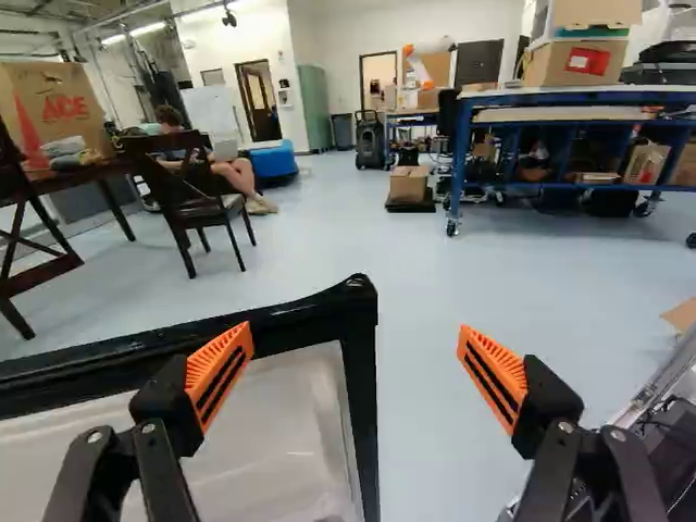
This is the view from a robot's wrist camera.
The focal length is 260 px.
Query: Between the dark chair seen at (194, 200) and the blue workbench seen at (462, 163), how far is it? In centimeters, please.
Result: 195
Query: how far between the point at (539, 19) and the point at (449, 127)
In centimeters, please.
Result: 204
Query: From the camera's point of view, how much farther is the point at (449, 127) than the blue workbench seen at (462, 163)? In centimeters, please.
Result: 156
